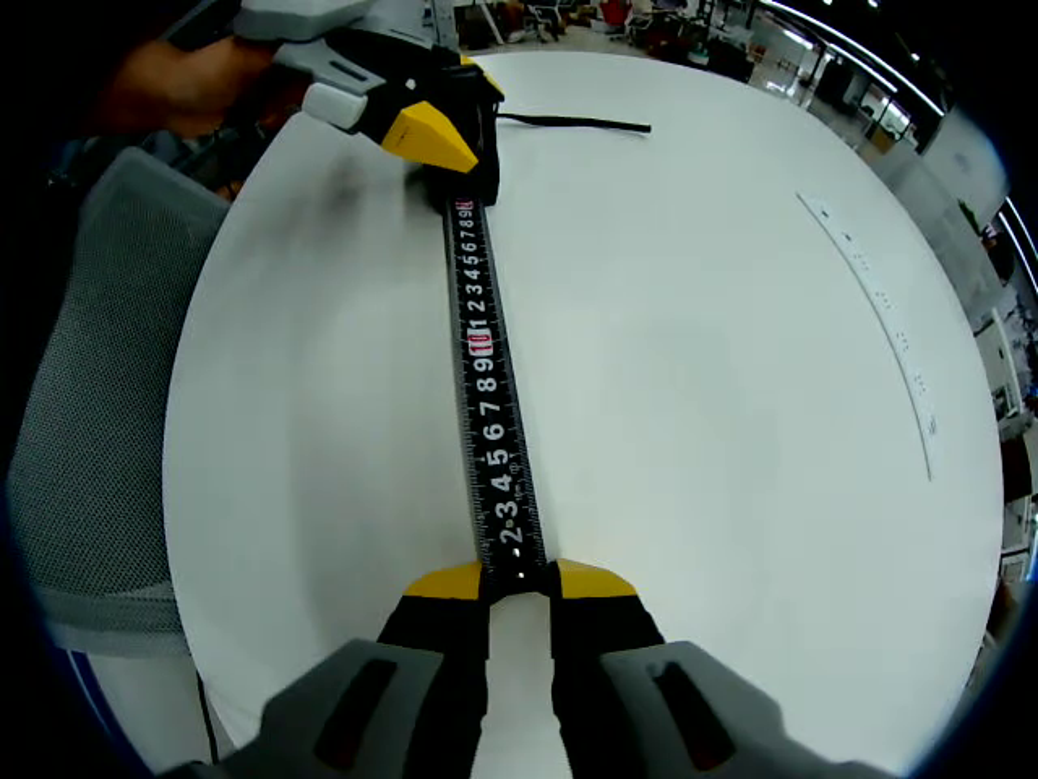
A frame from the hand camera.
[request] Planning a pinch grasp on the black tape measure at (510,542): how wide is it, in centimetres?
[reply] Probably around 2.2 cm.
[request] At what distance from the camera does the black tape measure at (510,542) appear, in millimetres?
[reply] That's 110 mm.
